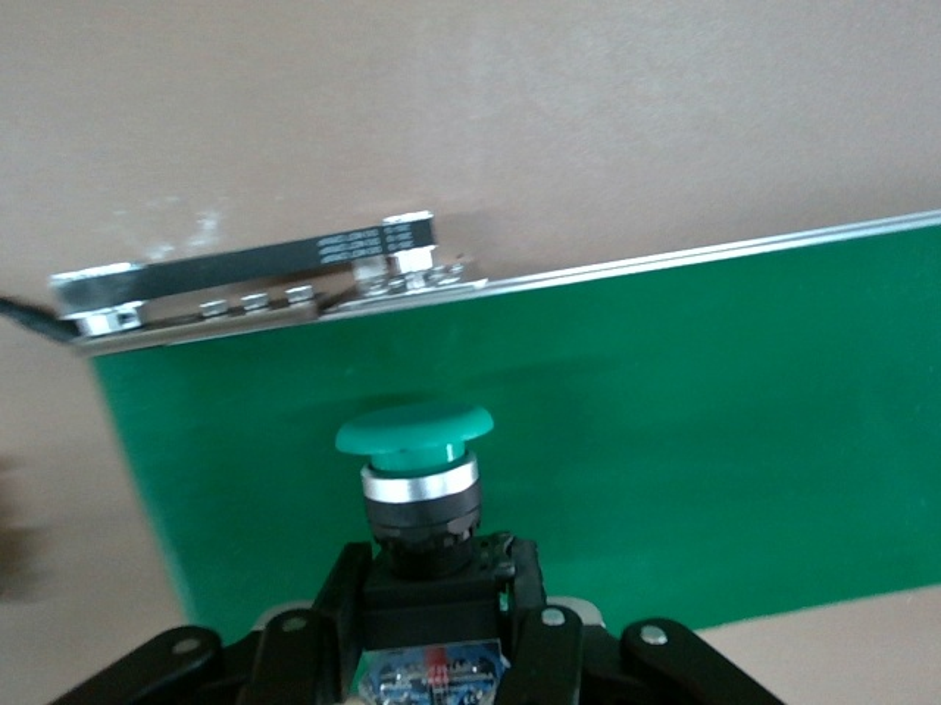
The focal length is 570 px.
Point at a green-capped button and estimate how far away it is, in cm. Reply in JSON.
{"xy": [413, 439], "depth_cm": 13.8}
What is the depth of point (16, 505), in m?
0.27
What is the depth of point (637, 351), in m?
0.19
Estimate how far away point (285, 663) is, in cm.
9.9
